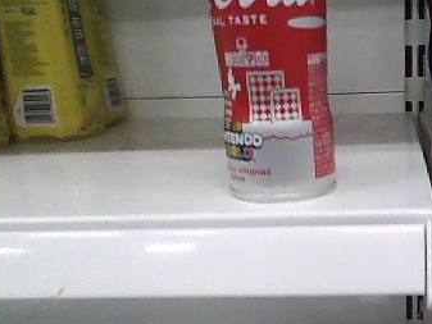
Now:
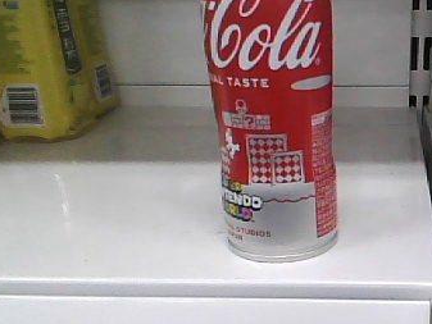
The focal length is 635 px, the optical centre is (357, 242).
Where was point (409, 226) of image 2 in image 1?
[404, 177]
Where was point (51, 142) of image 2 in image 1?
[63, 142]
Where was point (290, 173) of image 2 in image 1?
[288, 110]
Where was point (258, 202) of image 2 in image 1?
[258, 140]
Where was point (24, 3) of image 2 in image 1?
[42, 9]
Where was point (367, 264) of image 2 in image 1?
[363, 199]
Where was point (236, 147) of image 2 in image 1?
[237, 87]
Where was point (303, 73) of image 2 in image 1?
[298, 11]
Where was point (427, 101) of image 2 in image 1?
[422, 106]
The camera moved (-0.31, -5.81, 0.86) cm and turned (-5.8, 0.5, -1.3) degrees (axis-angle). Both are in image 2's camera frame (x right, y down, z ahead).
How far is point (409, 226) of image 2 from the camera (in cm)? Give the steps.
In image 1: (404, 177)
Lens distortion: small
Without the rotation = (404, 177) rotated by (5.8, -0.5, 1.3) degrees = (401, 112)
Parallax in y = 112 − 226 = -114 px
Pixels from centre = 112 − 242 = -130 px
Depth = (focal length × move down − pixels from centre × move ahead) / parallax = (635 × (-5.81) − (-130) × 0.86) / (-114) = (-3689.35 − (-111.8)) / (-114) = -3577.55 / (-114) = 31.4 cm
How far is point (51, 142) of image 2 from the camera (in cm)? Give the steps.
In image 1: (63, 142)
Lens distortion: small
Without the rotation = (63, 142) rotated by (5.8, -0.5, 1.3) degrees = (53, 67)
Parallax in y = 67 − 142 = -75 px
Pixels from centre = 67 − 242 = -175 px
Depth = (focal length × move down − pixels from centre × move ahead) / parallax = (635 × (-5.81) − (-175) × 0.86) / (-75) = (-3689.35 − (-150.5)) / (-75) = -3538.85 / (-75) = 47.2 cm
